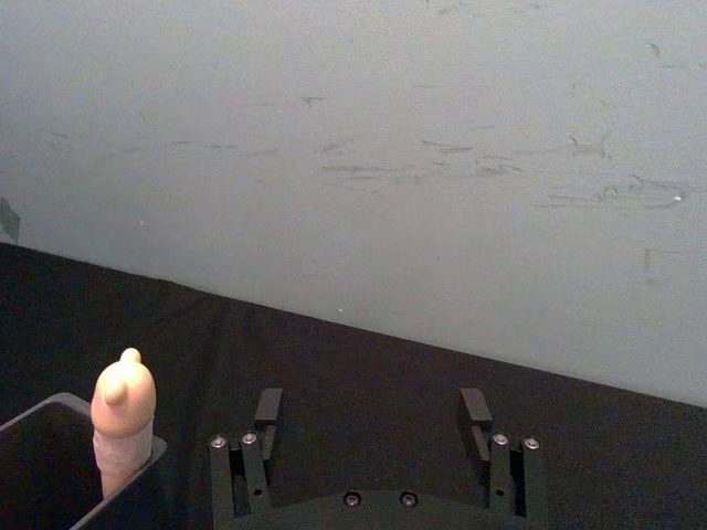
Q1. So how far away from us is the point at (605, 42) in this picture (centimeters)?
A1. In camera coordinates, the point at (605, 42) has a depth of 26.8cm.

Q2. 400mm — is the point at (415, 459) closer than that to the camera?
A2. Yes.

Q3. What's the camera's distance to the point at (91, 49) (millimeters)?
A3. Measured from the camera, the point at (91, 49) is 480mm away.

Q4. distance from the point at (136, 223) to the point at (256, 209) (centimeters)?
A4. The distance of the point at (136, 223) from the point at (256, 209) is about 20.8cm.

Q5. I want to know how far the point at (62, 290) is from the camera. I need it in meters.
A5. Relative to the camera, the point at (62, 290) sits at a depth of 0.549m.

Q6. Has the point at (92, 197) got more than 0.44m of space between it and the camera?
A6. Yes.

